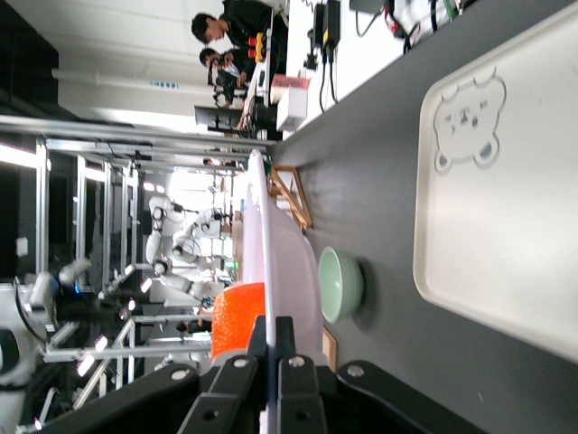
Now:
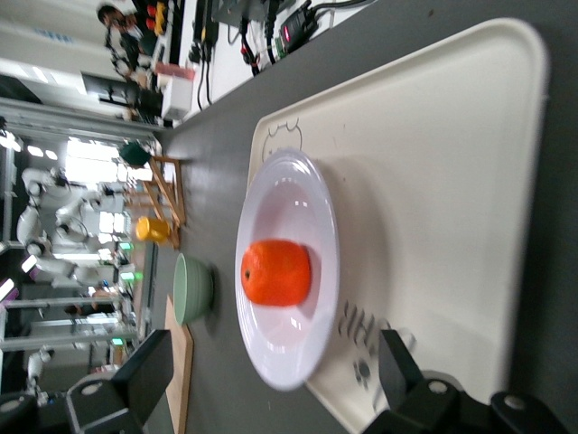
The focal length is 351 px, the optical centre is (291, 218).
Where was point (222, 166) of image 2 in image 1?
[365, 156]
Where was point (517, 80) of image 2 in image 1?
out of view
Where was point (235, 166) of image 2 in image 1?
[384, 150]
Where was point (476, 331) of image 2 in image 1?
out of view
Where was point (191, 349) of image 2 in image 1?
[334, 350]
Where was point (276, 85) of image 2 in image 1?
[446, 48]
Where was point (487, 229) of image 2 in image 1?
out of view
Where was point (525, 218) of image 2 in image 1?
out of view
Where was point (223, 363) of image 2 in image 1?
[389, 358]
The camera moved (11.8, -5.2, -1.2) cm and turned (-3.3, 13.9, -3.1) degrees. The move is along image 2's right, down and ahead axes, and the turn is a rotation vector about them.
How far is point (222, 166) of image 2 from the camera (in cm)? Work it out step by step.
Same point in image 1: (365, 156)
Lens distortion: small
Without the rotation = (365, 156) rotated by (3.3, -13.9, 3.1) degrees = (283, 138)
Disparity in x = 283 - 222 = 61 px
Pixels from centre = 283 - 291 = -8 px
Depth = (focal length · move right - pixels from centre · move ahead) / disparity = (351 · 11.8 - (-8) · (-1.2)) / 61 = (4141.8 - 9.6) / 61 = 4132.2 / 61 = 67.7 cm
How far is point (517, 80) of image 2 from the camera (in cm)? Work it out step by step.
Same point in image 1: out of view, so can't triangulate
Depth by eye ≈ 17.8 cm
